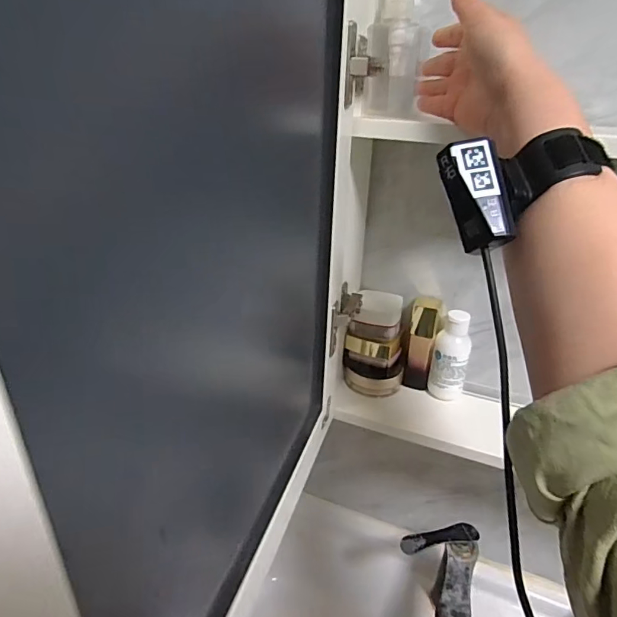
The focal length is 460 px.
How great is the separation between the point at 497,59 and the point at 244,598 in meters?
0.427

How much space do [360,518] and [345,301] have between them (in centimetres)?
45.3

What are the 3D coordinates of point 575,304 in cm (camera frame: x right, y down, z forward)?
(14.3, -0.2, 24.5)

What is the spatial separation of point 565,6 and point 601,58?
59 mm

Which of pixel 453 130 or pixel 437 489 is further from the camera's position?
pixel 437 489

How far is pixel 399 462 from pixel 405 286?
31.3cm

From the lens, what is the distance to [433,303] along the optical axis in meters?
0.571

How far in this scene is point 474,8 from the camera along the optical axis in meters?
0.338

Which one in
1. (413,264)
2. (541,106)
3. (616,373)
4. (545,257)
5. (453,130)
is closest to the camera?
(616,373)

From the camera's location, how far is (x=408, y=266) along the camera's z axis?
584mm

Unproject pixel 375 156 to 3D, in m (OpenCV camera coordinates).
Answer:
(0.080, -0.181, 0.545)

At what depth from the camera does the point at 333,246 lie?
427mm

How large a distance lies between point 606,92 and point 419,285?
271 millimetres

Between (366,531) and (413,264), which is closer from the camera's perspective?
(413,264)

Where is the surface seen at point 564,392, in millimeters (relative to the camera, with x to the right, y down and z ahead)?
(129, 43, 233)

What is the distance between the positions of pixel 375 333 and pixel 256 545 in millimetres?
291

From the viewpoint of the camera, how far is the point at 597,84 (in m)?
0.437

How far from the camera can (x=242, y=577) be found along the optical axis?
34.1cm

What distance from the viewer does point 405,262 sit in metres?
0.583

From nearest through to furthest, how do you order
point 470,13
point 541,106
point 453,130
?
point 541,106 < point 470,13 < point 453,130

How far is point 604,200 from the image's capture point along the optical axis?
260 mm

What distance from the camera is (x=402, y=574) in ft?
2.464

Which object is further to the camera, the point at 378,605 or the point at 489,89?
the point at 378,605
